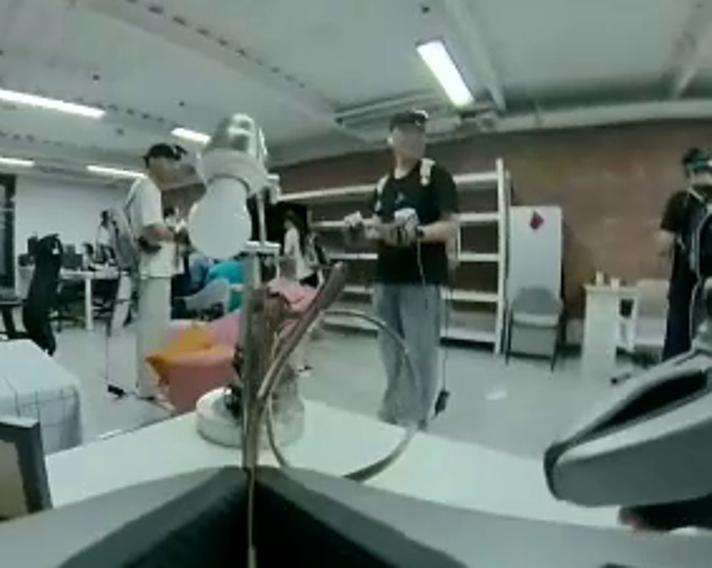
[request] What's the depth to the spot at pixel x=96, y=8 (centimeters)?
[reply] 177.9 cm
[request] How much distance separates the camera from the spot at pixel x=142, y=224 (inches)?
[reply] 79.1 in
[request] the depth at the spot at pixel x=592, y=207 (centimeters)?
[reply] 420.6 cm
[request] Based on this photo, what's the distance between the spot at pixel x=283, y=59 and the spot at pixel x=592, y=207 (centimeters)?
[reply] 369.2 cm
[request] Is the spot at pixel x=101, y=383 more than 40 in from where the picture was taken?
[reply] Yes
